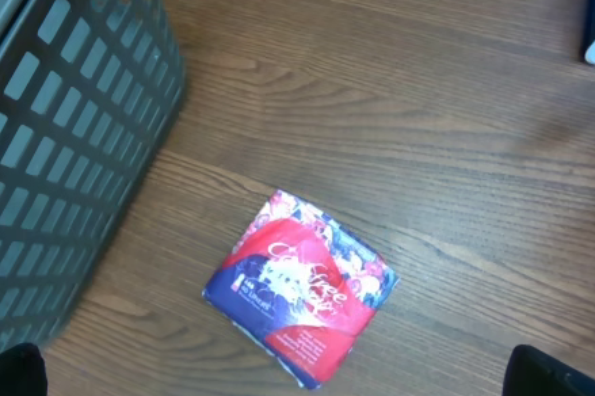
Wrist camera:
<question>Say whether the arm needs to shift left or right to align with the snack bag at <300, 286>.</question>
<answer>right</answer>
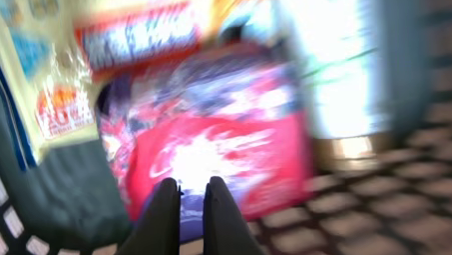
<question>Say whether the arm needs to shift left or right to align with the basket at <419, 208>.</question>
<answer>right</answer>
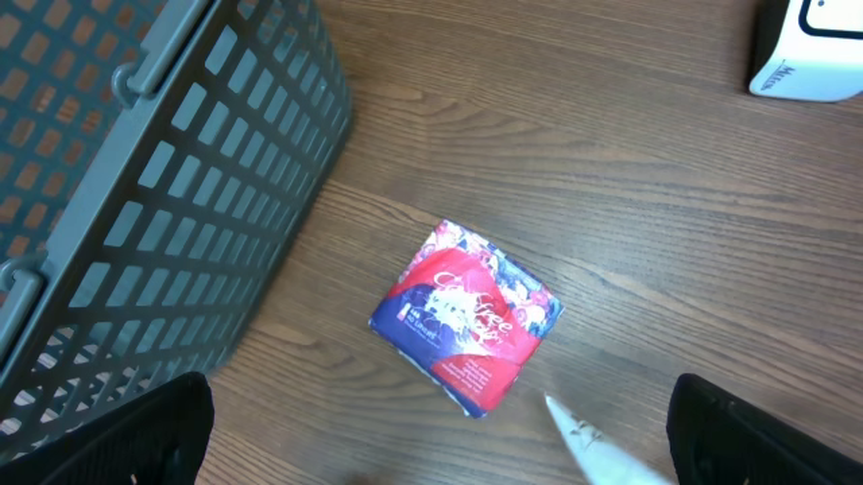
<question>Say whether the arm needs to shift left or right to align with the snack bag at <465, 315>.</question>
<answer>right</answer>
